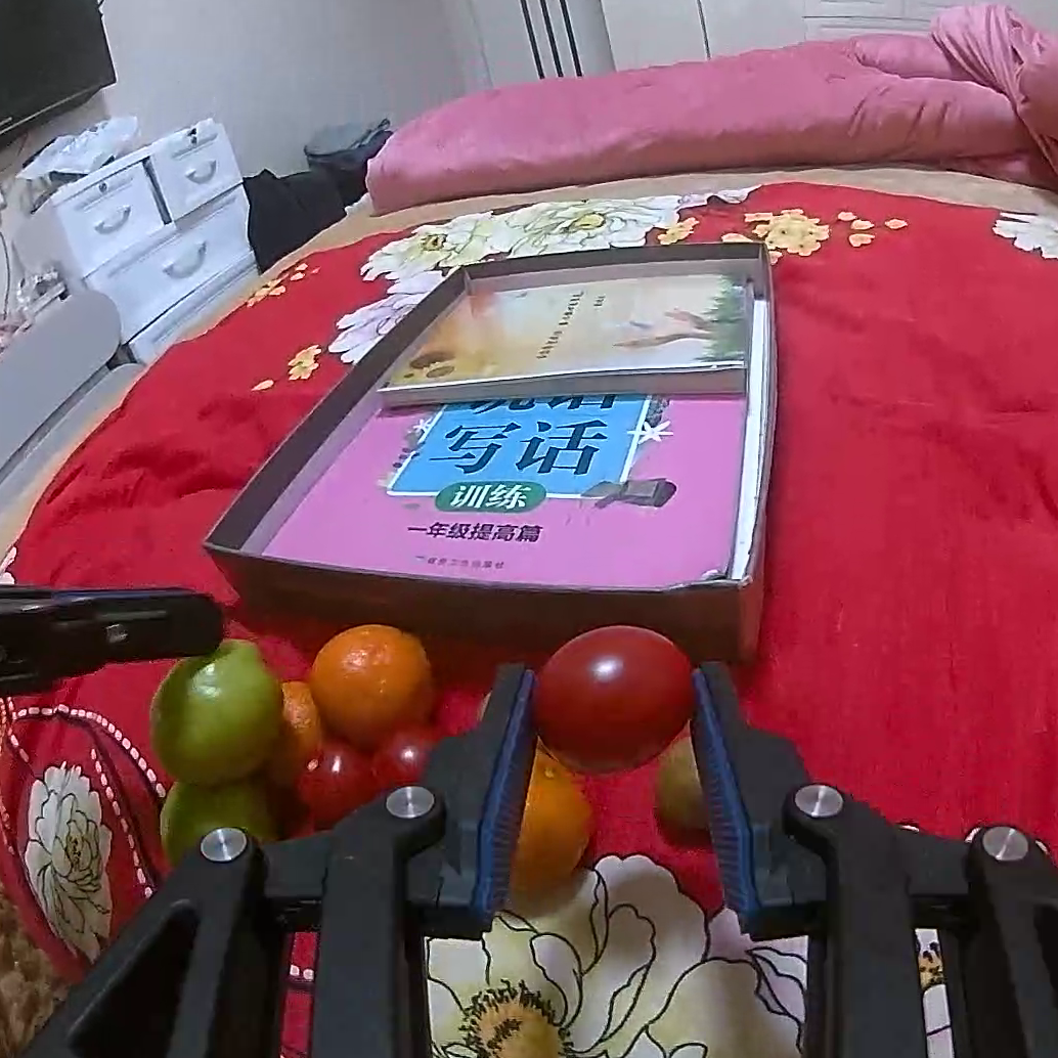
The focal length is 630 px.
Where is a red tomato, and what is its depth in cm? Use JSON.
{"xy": [615, 692], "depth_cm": 10.7}
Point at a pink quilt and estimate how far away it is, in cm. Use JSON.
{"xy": [780, 101], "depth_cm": 62.8}
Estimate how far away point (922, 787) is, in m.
0.14
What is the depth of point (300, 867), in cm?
6.6
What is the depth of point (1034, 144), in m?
0.54
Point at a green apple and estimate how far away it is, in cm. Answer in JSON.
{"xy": [217, 710], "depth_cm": 14.8}
